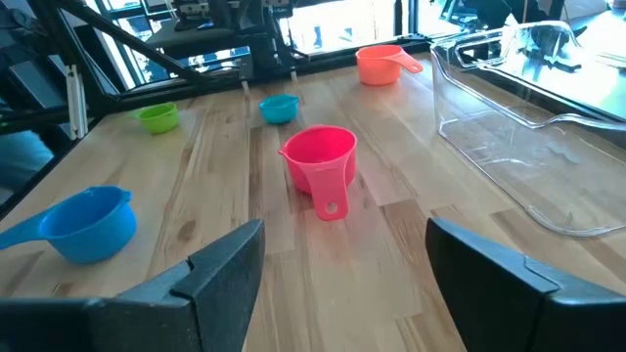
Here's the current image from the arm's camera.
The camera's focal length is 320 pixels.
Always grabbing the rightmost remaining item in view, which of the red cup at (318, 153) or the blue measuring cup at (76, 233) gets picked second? the blue measuring cup
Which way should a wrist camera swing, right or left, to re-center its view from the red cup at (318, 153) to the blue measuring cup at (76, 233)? left
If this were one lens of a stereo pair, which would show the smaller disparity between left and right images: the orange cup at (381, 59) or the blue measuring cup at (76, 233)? the orange cup
